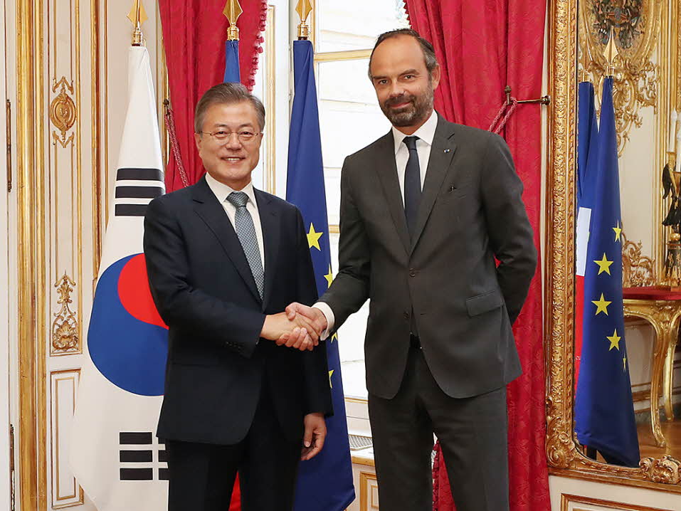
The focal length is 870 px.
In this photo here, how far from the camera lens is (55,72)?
135 inches

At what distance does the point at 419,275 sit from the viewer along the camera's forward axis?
6.82ft

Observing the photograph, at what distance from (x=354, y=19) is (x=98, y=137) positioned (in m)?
1.17

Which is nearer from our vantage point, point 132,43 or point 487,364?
point 487,364

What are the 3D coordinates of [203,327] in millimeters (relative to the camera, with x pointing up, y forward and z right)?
(-170, 2060, -327)

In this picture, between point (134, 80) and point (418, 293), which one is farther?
point (134, 80)

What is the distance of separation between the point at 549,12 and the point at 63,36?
1909 mm

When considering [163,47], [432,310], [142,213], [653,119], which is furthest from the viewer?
[163,47]

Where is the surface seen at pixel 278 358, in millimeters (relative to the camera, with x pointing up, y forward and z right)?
(-261, 2198, -157)

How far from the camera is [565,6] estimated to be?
8.80ft

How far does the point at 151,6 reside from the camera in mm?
3740

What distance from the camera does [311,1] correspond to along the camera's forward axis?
3640 mm

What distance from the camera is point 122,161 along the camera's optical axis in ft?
10.1

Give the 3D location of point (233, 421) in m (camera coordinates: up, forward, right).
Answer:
(-0.40, 2.07, -0.26)

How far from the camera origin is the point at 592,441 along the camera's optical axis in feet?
8.92

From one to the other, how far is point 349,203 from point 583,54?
3.25ft

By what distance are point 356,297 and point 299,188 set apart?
0.79 meters

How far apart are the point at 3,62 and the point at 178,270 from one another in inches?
63.2

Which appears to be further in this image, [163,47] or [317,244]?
[163,47]

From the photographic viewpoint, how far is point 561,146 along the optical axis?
2.70 metres

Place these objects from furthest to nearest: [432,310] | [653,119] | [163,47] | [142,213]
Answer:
[163,47] > [142,213] > [653,119] > [432,310]

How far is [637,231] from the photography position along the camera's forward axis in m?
2.66

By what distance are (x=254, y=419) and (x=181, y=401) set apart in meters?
0.18
